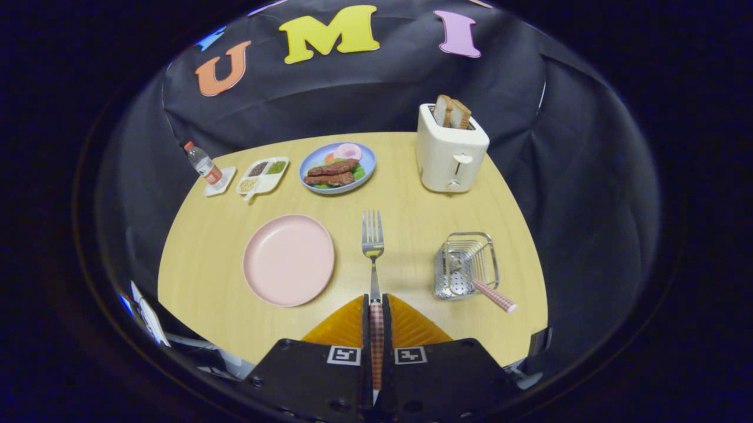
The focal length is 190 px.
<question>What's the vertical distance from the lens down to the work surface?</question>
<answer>13.2 inches</answer>
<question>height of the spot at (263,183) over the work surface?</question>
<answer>0.9 inches</answer>
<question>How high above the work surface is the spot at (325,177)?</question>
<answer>1.4 inches</answer>
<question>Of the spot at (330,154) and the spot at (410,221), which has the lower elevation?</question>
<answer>the spot at (410,221)</answer>
